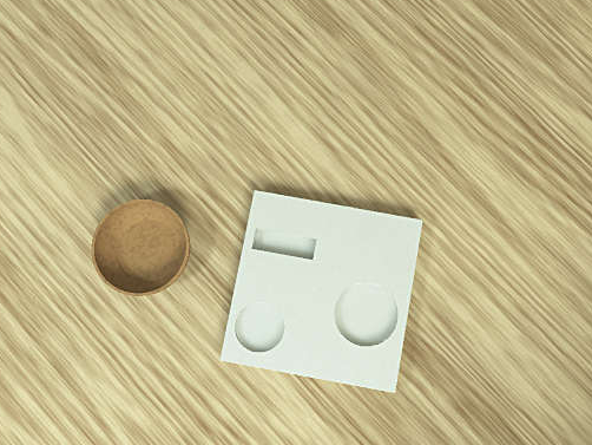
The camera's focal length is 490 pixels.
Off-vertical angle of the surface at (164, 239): 90 deg
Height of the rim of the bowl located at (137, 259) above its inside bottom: 21 mm
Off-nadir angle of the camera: 11 deg
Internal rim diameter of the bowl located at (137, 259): 77 mm
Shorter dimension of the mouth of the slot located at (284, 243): 18 mm
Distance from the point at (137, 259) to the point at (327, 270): 167 mm
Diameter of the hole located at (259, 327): 42 mm
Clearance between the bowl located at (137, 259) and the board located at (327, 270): 42 mm
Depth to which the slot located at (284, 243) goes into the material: 10 mm
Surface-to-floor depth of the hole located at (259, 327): 6 mm
